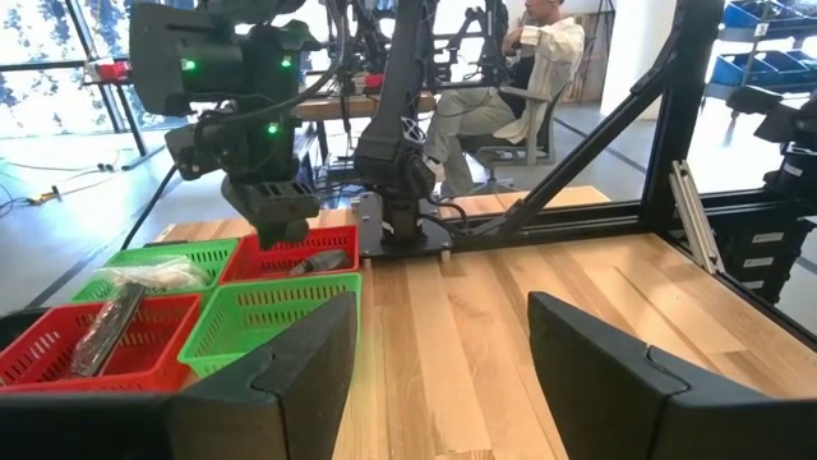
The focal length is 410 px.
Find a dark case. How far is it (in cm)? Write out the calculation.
Position in the image: (116, 325)
Edge pixels: (92, 322), (119, 339)
Span in pixels = √((119 - 92)² + (339 - 322)²) = 32 px
True span ≈ 3.2 cm
Distance from the camera = focal length × true span / span in pixels = 410 × 3.2 / 32 = 41.0 cm
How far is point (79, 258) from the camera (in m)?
2.432
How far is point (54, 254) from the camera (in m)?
2.483
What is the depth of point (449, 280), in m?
0.515
